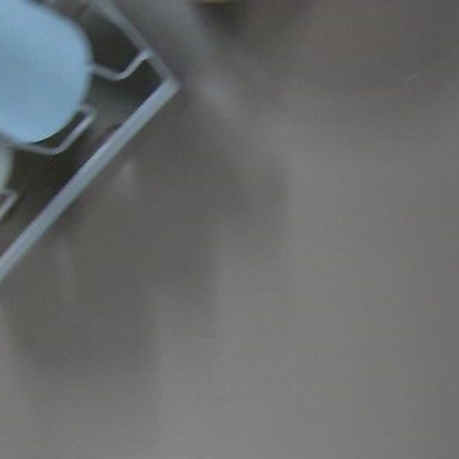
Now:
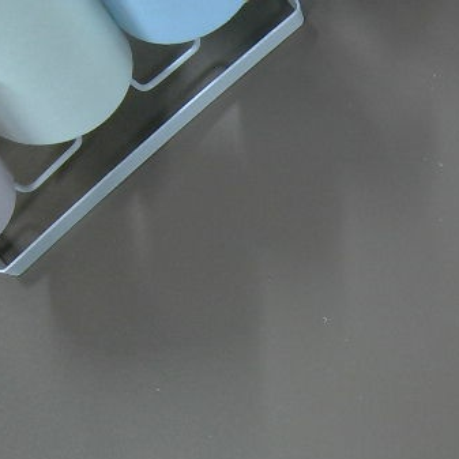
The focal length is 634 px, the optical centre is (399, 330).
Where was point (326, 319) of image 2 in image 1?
[200, 340]
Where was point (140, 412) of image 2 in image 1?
[70, 406]
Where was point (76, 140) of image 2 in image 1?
[9, 194]
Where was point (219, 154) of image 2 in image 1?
[119, 202]
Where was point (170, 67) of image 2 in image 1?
[73, 134]
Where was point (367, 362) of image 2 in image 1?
[231, 376]
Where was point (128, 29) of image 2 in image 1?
[1, 134]
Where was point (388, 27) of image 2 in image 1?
[247, 89]
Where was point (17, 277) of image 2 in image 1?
out of view
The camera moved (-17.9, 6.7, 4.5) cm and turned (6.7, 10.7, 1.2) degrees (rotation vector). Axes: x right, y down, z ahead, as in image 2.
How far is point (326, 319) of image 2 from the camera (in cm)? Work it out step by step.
In image 1: (200, 340)
Lens distortion: small
Corrected for the turn = (200, 340) rotated by (-6.7, -10.7, -1.2) degrees = (58, 425)
Disparity in x = 58 - 326 = -268 px
Pixels from centre = 58 - 399 = -341 px
Depth = (focal length * move right - pixels from centre * move ahead) / disparity = (634 * (-17.9) - (-341) * 4.5) / (-268) = (-11348.6 - (-1534.5)) / (-268) = -9814.1 / (-268) = 36.6 cm
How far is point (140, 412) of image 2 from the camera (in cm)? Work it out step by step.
In image 1: (70, 406)
Lens distortion: small
Corrected for the turn = (70, 406) rotated by (-6.7, -10.7, -1.2) degrees = (-107, 507)
Disparity in x = -107 - 140 = -247 px
Pixels from centre = -107 - 399 = -506 px
Depth = (focal length * move right - pixels from centre * move ahead) / disparity = (634 * (-17.9) - (-506) * 4.5) / (-247) = (-11348.6 - (-2277)) / (-247) = -9071.6 / (-247) = 36.7 cm
